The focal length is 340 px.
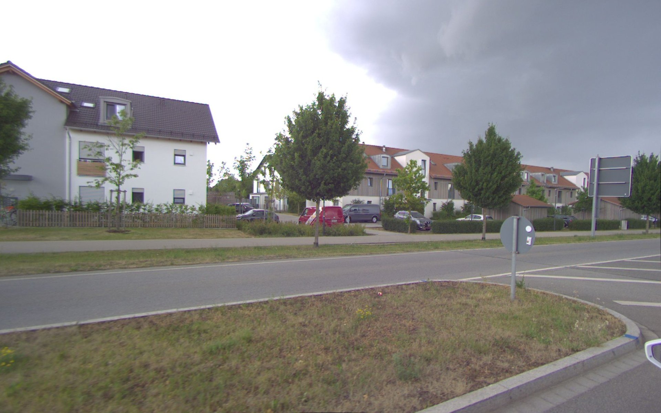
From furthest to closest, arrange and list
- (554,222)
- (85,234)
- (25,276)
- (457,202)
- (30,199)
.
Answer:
(457,202) > (554,222) > (30,199) > (85,234) > (25,276)

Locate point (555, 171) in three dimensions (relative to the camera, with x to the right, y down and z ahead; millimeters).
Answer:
(46071, -7543, 70229)

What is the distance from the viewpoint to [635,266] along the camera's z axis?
30.4 feet

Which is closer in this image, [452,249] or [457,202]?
[452,249]

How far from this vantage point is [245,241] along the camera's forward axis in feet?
52.1

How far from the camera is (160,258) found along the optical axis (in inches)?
355

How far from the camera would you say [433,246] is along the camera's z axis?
13.4 metres

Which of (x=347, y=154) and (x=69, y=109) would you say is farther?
(x=69, y=109)

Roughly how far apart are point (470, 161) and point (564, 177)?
61207mm

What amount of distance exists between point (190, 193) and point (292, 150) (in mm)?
14996

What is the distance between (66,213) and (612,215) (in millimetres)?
55387

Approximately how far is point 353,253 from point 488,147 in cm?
1387

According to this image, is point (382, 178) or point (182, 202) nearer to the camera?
point (182, 202)

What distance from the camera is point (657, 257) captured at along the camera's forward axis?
36.8ft

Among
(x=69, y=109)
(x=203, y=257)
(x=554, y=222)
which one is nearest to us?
(x=203, y=257)

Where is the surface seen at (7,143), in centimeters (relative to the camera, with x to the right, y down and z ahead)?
(-968, -187, 1008)

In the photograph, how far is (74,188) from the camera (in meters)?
22.6

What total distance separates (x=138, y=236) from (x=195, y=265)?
9.70m

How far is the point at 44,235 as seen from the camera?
14773mm

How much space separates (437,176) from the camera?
48928 millimetres

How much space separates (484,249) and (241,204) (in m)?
24.5

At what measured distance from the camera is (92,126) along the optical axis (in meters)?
22.4

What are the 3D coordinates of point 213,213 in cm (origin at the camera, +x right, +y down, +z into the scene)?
(-815, 32, 2321)
